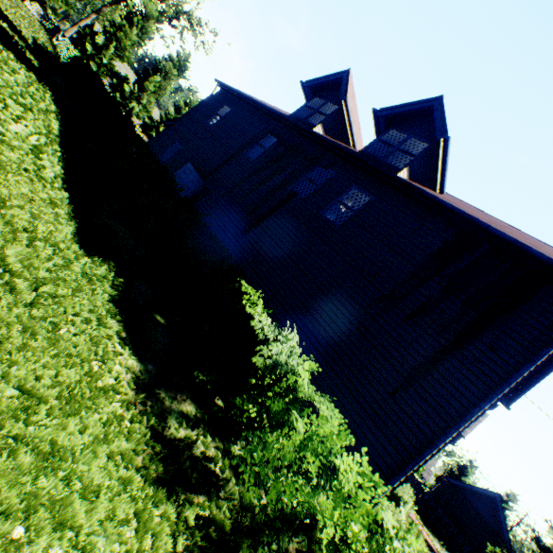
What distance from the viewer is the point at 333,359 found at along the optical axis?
7.68m

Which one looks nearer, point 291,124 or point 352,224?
point 352,224

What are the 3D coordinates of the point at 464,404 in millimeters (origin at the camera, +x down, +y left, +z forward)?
(2670, -3952, 6166)

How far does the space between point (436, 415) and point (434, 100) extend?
10.4m

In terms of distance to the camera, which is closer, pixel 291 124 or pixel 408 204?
pixel 408 204

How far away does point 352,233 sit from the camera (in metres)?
9.51

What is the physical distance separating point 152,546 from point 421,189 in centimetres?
956

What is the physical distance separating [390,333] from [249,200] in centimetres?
762

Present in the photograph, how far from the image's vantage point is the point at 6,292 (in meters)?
2.41

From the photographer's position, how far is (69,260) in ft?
11.4

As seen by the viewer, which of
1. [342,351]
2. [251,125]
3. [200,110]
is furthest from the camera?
[200,110]

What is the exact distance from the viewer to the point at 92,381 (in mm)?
2732

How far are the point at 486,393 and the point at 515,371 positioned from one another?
779mm

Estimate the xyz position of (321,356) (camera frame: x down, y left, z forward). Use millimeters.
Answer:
(2100, -1207, 7837)

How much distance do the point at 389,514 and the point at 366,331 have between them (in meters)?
4.77

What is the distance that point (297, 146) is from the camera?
42.3 feet

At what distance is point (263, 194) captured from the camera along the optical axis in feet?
39.8

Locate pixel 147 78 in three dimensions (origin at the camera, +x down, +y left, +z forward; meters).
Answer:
(-24.69, 15.95, 38.81)

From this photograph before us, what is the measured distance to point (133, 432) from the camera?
8.95 feet

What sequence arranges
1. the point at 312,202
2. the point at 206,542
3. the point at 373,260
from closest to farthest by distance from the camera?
the point at 206,542, the point at 373,260, the point at 312,202

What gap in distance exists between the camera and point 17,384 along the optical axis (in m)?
2.10

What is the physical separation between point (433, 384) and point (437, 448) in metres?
1.28

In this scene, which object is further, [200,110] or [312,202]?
[200,110]
